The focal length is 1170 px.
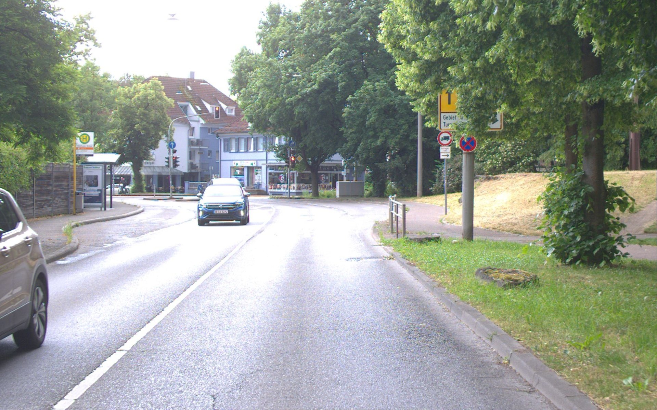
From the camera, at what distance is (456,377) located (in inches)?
361

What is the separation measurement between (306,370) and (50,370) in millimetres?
2094

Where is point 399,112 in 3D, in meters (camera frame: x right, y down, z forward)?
(4.82, -5.80, 77.59)

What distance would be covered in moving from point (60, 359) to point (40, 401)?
82.3 inches

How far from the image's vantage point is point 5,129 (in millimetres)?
28503

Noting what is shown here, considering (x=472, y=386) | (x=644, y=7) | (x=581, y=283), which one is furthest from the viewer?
(x=581, y=283)

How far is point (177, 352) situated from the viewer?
10.5 metres

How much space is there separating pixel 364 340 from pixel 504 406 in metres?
3.45

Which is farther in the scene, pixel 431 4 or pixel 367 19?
pixel 367 19

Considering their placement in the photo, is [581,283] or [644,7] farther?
[581,283]

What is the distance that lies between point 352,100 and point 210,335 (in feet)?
222

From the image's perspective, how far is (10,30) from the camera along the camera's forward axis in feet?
86.0

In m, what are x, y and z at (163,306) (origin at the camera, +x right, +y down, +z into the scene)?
(-2.00, 1.30, 14.42)

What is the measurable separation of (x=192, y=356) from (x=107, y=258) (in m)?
14.6

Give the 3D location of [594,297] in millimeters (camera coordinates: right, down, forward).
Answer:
(3253, 1158, 14194)

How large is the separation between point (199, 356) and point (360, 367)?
151 cm

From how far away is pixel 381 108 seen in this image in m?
76.0

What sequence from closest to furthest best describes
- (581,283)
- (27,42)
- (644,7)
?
(644,7) < (581,283) < (27,42)

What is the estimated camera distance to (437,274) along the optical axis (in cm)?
1797

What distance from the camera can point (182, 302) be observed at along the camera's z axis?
1470cm

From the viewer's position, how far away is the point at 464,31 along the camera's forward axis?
18368 millimetres

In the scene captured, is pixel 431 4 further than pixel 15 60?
No

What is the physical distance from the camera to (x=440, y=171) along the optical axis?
78388 millimetres
